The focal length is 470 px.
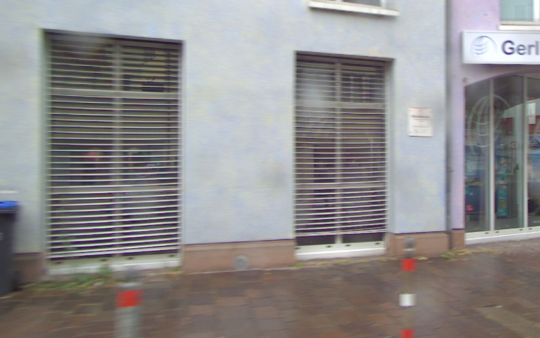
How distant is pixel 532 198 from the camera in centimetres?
1006

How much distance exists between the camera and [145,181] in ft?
20.2

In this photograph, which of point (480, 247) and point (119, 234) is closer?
point (119, 234)

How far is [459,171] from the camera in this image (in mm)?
7147

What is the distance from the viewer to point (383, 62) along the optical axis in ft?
22.8

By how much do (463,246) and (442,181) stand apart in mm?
1076

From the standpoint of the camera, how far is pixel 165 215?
20.5ft

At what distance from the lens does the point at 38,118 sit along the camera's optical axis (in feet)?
19.3

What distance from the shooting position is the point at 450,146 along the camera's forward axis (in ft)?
23.4

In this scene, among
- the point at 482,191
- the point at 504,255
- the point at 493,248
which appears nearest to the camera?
the point at 504,255

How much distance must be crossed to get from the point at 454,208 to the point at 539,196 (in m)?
4.70

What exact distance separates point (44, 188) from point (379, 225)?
4.46 m

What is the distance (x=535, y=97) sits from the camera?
10519mm

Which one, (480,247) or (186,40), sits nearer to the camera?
(186,40)

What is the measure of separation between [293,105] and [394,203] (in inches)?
81.0

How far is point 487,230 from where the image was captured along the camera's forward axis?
7.98m

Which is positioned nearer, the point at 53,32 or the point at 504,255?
the point at 53,32

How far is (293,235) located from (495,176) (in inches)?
173

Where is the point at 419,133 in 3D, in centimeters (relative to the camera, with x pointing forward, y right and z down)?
(682, 225, -51)

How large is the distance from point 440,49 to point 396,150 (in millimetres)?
1666

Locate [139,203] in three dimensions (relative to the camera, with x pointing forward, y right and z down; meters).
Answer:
(6.73, -1.77, 0.45)

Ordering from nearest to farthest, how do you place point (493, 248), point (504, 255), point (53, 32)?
point (53, 32), point (504, 255), point (493, 248)

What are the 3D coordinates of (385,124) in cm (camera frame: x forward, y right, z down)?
(689, 174, -64)
